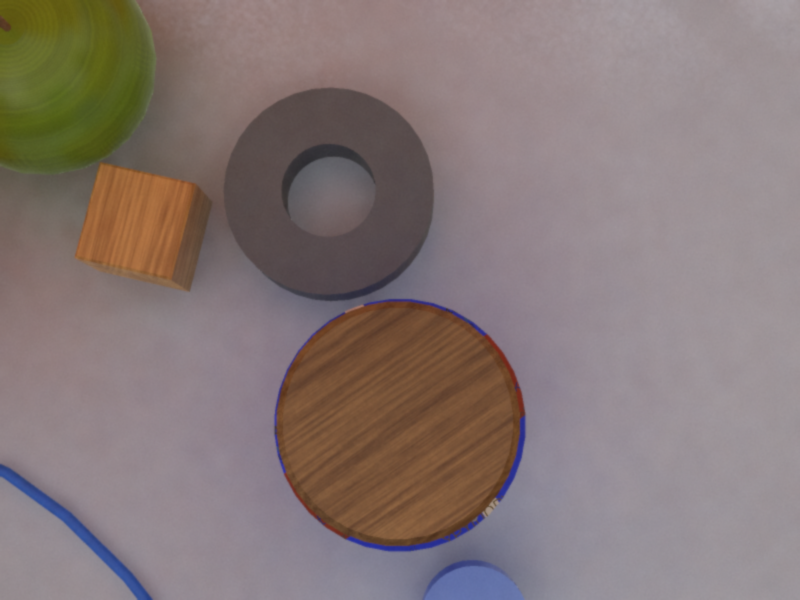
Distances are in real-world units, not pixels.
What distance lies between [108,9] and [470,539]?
211 mm

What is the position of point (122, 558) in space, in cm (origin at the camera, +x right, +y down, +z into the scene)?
(-9.5, 8.9, 42.8)

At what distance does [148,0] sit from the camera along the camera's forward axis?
45.2 cm

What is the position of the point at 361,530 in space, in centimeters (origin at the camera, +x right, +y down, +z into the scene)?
(-1.0, 6.0, 32.6)

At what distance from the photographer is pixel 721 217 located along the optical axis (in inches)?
17.19

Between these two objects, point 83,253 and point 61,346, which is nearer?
point 83,253

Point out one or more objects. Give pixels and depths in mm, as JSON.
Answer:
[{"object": "jar", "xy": [400, 425], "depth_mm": 329}]

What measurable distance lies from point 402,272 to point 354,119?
5.6cm

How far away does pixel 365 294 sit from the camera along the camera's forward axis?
1.424 ft

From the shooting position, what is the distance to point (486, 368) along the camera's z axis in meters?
0.330

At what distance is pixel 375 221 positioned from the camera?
1.380 ft

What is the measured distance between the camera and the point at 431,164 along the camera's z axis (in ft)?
1.449

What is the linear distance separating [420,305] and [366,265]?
0.286ft

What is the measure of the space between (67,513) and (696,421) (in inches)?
8.57

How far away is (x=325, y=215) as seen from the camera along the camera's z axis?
0.441 meters

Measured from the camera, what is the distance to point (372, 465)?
1.077ft

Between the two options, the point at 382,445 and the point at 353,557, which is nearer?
the point at 382,445

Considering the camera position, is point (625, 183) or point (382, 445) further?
point (625, 183)
